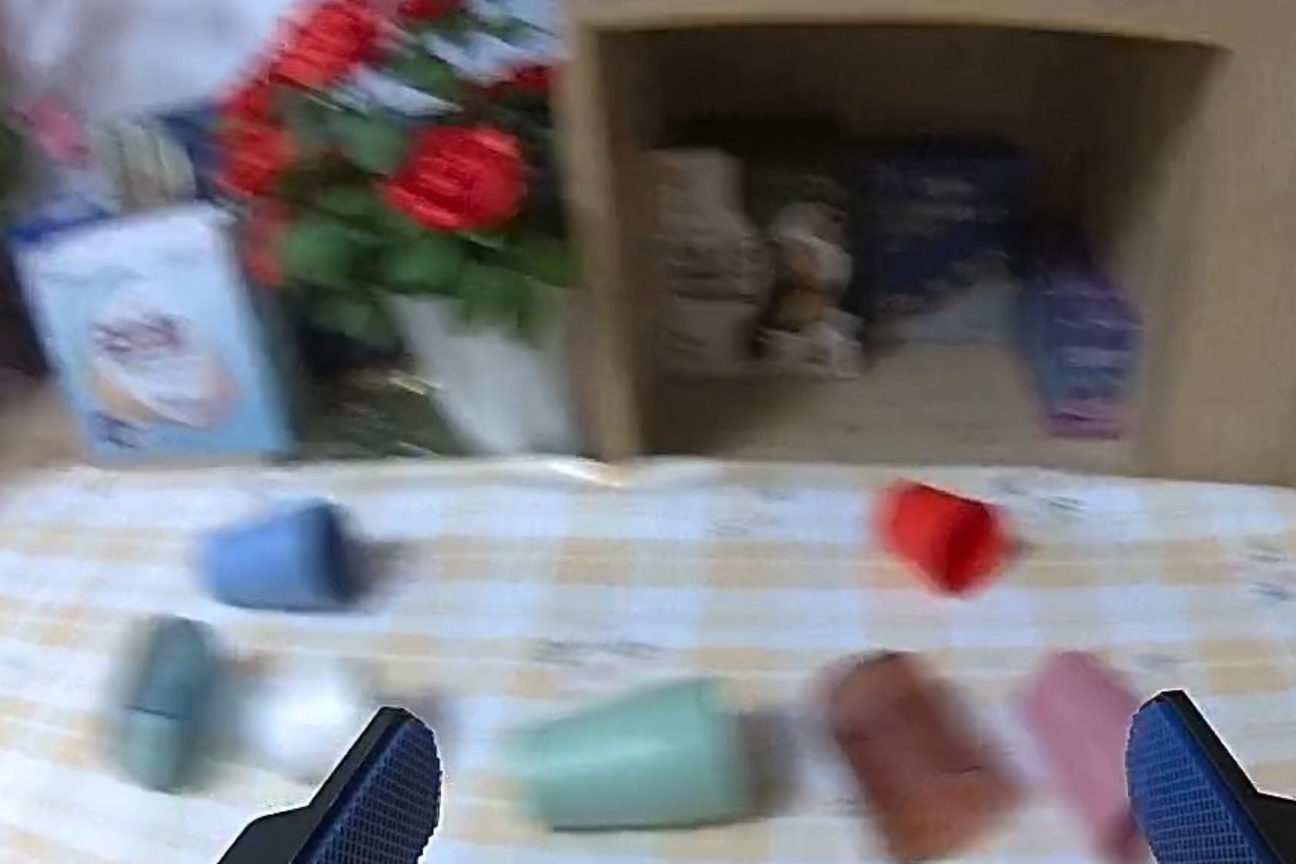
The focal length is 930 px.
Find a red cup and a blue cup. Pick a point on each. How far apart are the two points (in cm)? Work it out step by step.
Red cup: at (942, 536), depth ≈ 56.6 cm
Blue cup: at (293, 563), depth ≈ 54.6 cm
Gap in the image plane ≈ 41.7 cm
Depth gap = 56.6 - 54.6 = 2.0 cm
Total distance = √(gap in the image plane² + depth gap²) = √(41.7² + 2.0²) = 41.7 cm
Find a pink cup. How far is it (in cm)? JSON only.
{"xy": [1076, 705], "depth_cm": 44.1}
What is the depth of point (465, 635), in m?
0.571
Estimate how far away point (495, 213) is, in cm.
52.6
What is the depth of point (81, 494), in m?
0.715
